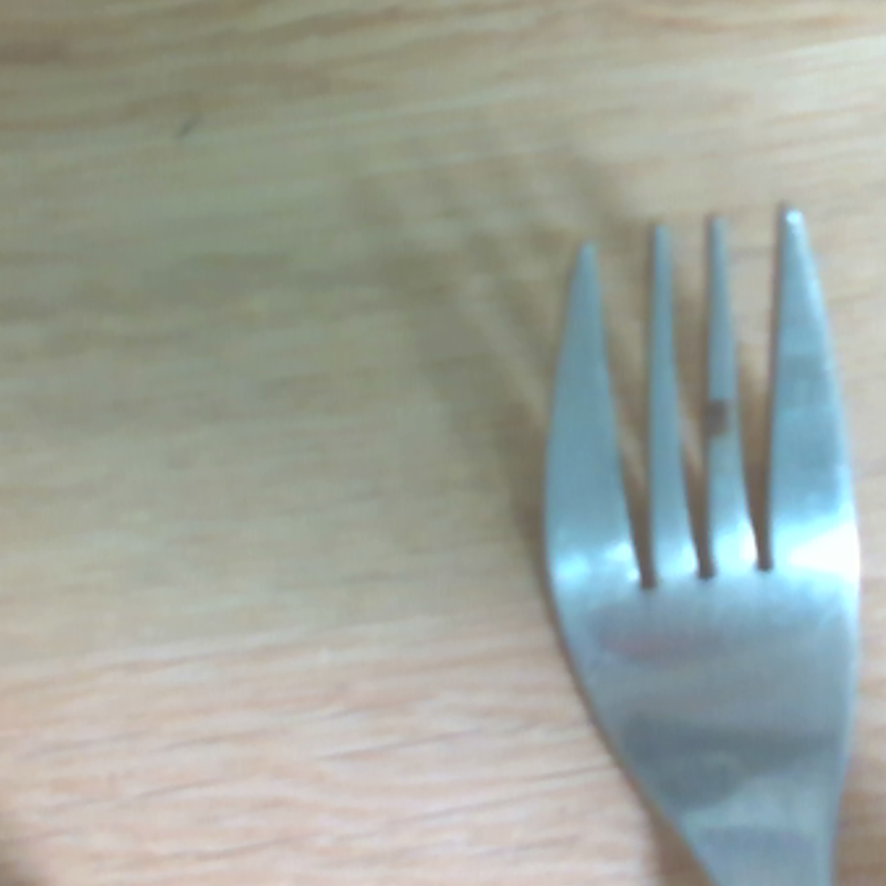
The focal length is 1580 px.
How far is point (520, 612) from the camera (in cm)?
15.1
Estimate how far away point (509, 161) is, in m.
0.152
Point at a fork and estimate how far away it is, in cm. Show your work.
Pixel: (711, 648)
Opposite edges: (552, 589), (857, 555)
Size in pixels = √((857 − 552)² + (589 − 555)²) = 307 px
Actual size ≈ 2.8 cm
Depth = focal length × actual size / size in pixels = 1580 × 2.8 / 307 = 14.4 cm
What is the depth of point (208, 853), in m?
0.151
